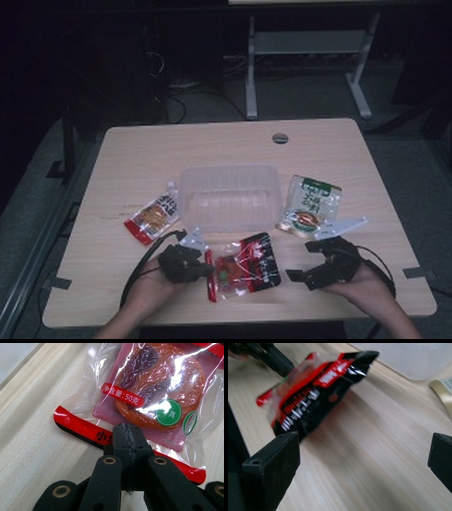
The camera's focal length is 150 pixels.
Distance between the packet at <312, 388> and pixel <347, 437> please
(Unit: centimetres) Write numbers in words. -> six centimetres
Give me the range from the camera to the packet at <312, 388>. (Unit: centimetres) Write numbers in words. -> fifteen centimetres
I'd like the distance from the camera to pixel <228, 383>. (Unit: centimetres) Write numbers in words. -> twenty-eight centimetres
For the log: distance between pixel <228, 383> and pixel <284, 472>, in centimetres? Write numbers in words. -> twenty-nine centimetres
